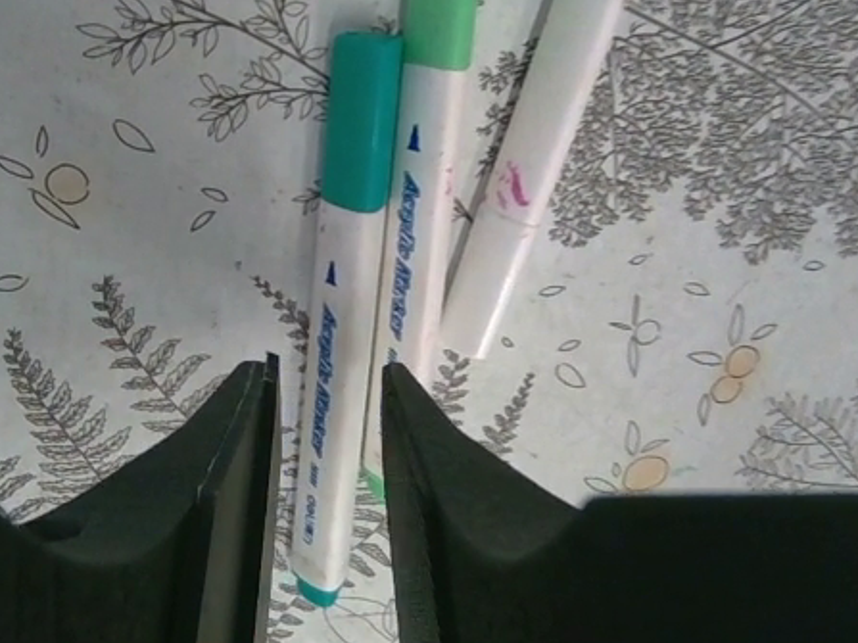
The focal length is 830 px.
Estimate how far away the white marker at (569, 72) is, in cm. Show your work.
True size ≈ 1.2 cm
Edges: (532, 58), (593, 81)
Apparent size = √((593 - 532)² + (81 - 58)²) = 65 px
Depth = focal length · true size / apparent size = 830 · 1.2 / 65 = 15.3 cm
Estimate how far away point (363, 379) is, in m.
0.167
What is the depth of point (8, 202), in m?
0.143
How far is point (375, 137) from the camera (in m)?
0.146
